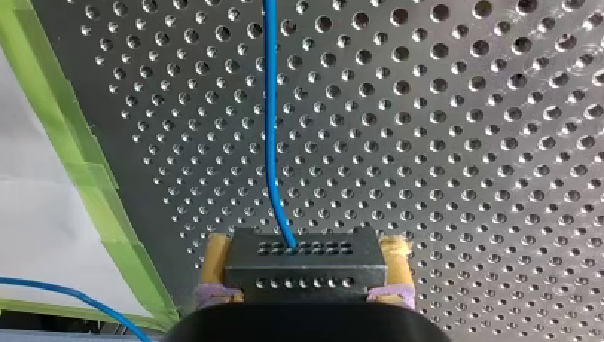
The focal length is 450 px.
> How far is the perforated counter at (x=467, y=144) from where the picture was taken? In m, please. Tell me briefly.
It's roughly 0.273 m from the lens.
> What's the z-distance of the spot at (x=148, y=199) from the camera? In m, please. Tell me briefly.
Roughly 0.366 m.
> Tell me how far into the scene the spot at (x=136, y=161) sits, measured from the camera. In m, please. Tell me briefly.
About 0.342 m.
> Does the spot at (x=313, y=43) appear deeper in the image than the spot at (x=33, y=107)? (yes/no)
no
